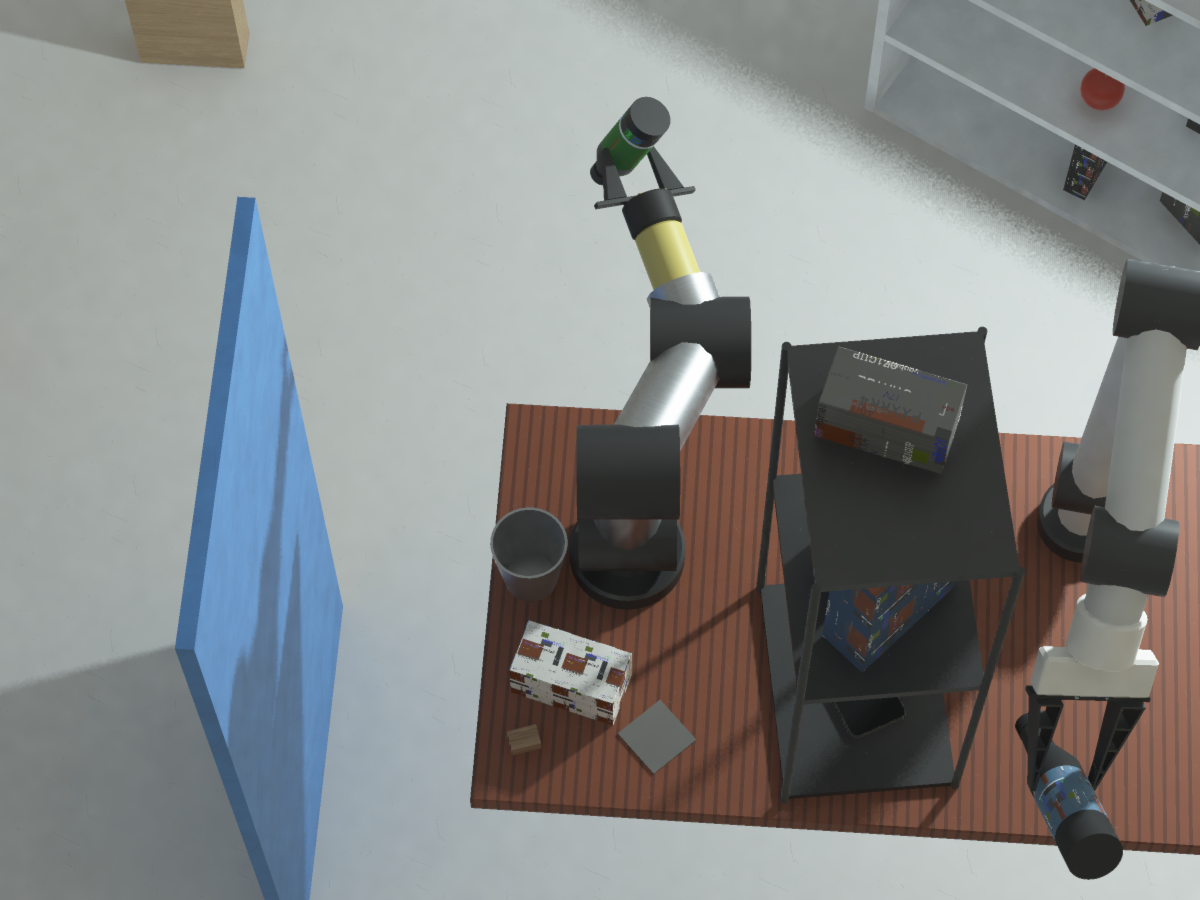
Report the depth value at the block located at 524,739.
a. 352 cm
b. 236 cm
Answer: a
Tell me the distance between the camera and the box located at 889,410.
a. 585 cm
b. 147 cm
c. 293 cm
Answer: c
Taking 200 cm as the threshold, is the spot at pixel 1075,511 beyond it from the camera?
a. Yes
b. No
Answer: a
